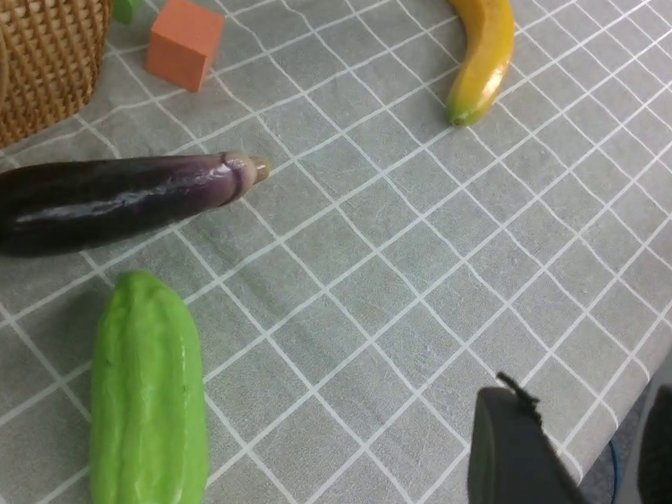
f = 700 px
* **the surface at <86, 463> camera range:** 30.6 centimeters.
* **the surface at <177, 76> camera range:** 42.4 centimeters.
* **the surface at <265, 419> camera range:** 35.0 centimeters.
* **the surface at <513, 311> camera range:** 44.9 centimeters.
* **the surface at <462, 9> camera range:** 56.8 centimeters.
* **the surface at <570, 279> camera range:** 48.3 centimeters.
